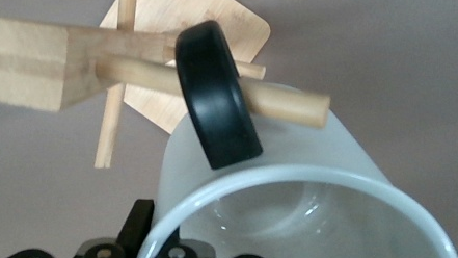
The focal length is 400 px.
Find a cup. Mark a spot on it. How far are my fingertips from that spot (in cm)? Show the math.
Where the fingertips would meet: pixel (153, 237), depth ≈ 16.4 cm
Cup: pixel (311, 205), depth ≈ 19.8 cm
Forward = object depth - fingertip depth = 19.8 - 16.4 = 3.4 cm
Right of the fingertips ≈ 7.6 cm
Down from the fingertips ≈ -0.2 cm
Total distance = sqrt(forward^2 + right^2 + down^2) = sqrt(3.4^2 + 7.6^2 + (-0.2)^2) = 8.3 cm
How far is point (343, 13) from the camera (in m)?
0.428
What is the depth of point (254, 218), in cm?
20.3
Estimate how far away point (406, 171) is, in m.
0.438
